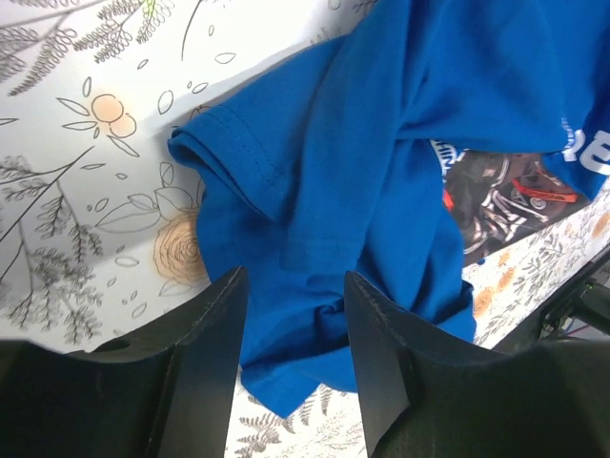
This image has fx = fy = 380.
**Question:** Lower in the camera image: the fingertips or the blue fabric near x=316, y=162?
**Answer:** the fingertips

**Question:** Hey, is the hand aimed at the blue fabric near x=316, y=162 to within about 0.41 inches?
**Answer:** no

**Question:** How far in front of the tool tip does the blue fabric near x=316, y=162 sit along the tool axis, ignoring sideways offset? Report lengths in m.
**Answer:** 0.043 meters

